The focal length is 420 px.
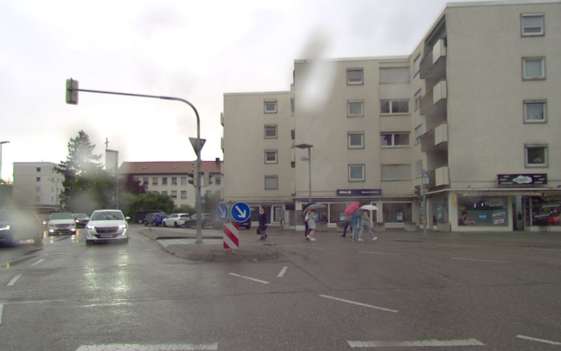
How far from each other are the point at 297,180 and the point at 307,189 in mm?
4882

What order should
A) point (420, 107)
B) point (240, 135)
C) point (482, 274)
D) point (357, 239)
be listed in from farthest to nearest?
point (240, 135) → point (420, 107) → point (357, 239) → point (482, 274)

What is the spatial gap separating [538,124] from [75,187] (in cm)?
6364

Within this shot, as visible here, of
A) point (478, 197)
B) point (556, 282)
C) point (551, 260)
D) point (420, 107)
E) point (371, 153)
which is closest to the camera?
point (556, 282)

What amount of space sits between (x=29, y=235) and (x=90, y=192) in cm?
5605

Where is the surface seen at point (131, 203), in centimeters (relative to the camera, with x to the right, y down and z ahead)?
(-2307, 421, 6374)

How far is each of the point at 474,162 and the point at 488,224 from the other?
12.9 ft

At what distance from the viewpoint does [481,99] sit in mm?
27664

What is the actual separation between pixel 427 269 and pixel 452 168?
1974 centimetres

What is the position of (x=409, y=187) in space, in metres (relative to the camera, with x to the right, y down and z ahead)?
(11.02, 1.00, 36.29)

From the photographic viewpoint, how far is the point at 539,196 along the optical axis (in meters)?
32.2

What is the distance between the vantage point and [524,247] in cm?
1463

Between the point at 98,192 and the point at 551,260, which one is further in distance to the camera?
the point at 98,192

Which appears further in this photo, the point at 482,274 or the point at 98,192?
the point at 98,192

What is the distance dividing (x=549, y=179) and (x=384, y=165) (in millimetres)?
12400

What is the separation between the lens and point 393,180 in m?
36.4

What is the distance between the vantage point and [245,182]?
46.0 meters

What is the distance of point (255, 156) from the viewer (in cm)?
4621

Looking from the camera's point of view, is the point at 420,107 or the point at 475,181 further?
the point at 420,107

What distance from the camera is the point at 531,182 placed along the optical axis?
1070 inches

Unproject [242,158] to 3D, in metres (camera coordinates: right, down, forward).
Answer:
(-4.24, -1.87, 46.26)

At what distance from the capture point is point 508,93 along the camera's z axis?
27662mm

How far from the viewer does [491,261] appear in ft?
35.3
